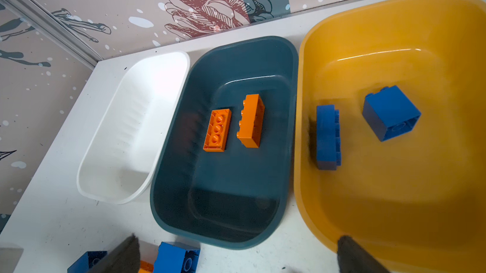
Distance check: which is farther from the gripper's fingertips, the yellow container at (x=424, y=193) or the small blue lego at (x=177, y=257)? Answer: yellow container
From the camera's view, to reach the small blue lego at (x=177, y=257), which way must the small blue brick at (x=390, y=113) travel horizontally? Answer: left
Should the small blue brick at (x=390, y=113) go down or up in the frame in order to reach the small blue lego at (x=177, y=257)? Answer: down
